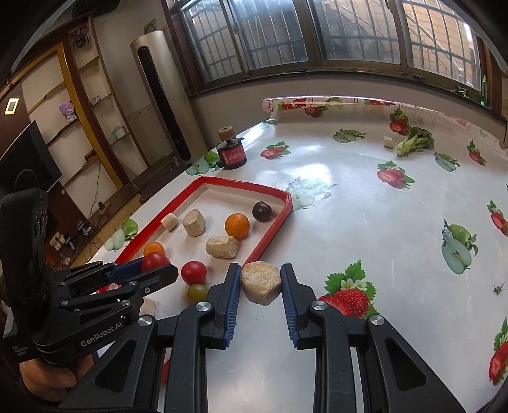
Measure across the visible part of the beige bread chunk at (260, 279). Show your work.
True size ≈ 2.8 cm
Edge pixels: (260, 260), (260, 305)
Size in pixels = 305 − 260 = 45 px
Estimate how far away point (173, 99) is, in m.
1.50
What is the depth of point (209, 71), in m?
1.65
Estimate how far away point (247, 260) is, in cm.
21.0
